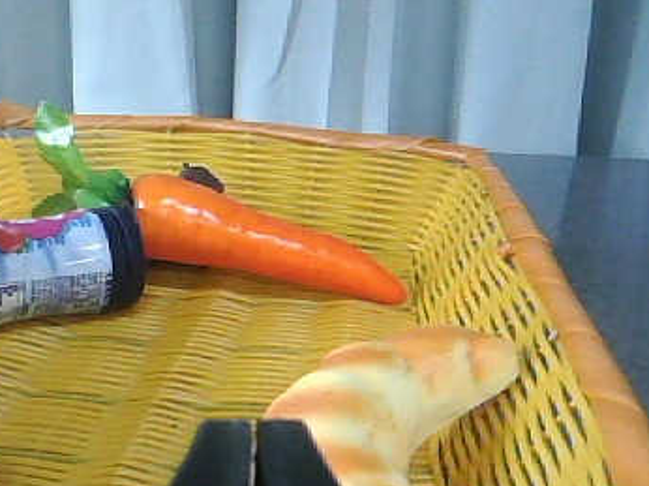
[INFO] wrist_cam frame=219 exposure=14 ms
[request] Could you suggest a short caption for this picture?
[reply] Food items in a woven basket
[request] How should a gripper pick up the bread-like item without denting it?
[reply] Gently, around its middle
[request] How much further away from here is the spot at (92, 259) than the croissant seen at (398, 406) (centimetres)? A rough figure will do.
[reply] 12 centimeters
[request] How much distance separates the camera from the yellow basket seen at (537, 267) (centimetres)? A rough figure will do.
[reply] 35 centimeters
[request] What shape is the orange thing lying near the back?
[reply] A long, tapering cone
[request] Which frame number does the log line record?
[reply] The log line records frame 219.
